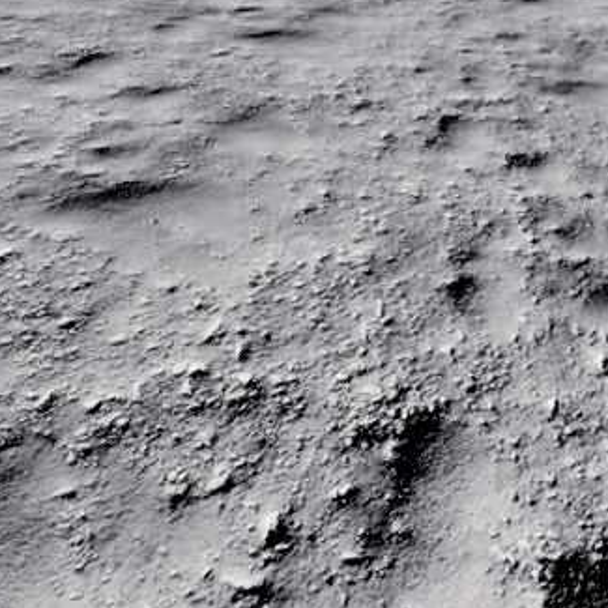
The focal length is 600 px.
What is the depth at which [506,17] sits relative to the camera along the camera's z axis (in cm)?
944

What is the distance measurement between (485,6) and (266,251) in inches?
315

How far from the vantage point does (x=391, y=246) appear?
186 inches

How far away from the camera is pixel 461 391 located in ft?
12.2

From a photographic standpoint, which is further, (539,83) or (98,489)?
(539,83)

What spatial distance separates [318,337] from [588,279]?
7.32ft

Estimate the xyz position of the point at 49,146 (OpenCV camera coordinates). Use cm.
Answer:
(-219, -141, 549)

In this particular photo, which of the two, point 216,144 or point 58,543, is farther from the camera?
point 216,144

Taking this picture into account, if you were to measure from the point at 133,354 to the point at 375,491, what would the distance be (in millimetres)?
1633

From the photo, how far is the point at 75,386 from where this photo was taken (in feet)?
12.1

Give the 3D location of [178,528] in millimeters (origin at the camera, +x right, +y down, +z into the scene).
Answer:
(-546, 1000, 3135)

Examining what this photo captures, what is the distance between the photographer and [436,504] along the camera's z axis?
321cm

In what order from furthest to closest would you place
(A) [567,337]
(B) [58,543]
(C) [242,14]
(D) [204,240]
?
(C) [242,14] → (D) [204,240] → (A) [567,337] → (B) [58,543]

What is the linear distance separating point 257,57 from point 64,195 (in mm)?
3485

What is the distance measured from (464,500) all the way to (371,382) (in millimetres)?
863

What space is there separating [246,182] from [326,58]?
3.17m

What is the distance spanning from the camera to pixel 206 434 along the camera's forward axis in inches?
137

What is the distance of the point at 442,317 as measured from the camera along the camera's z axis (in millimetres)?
4165

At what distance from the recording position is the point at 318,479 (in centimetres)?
331

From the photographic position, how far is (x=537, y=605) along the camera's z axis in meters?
2.87

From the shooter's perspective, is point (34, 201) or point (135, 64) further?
point (135, 64)

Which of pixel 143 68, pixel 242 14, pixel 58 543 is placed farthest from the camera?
pixel 242 14

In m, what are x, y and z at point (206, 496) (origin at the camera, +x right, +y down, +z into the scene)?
(-0.44, 0.90, 3.24)
